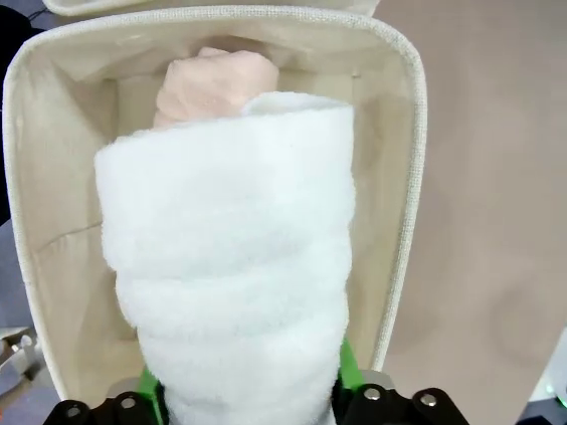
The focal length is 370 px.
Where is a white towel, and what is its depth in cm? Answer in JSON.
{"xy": [236, 301], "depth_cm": 8.8}
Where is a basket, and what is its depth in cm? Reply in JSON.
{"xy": [398, 201], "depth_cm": 16.8}
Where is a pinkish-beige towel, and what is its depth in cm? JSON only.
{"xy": [210, 86], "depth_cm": 20.7}
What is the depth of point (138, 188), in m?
0.080
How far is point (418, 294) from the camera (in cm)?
32.5
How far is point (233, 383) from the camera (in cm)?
9.6
